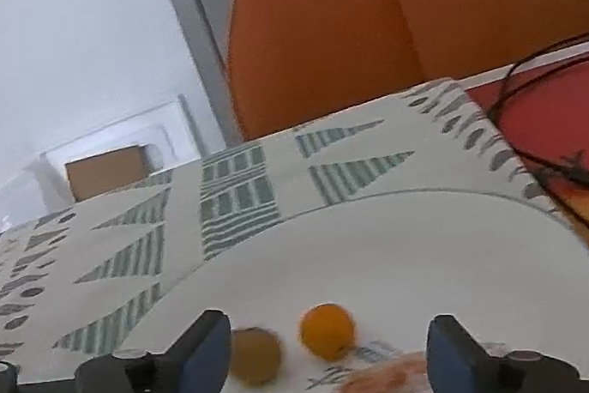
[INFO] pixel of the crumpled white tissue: Not in this picture
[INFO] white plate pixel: [444, 242]
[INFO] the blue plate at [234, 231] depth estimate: Not in this picture
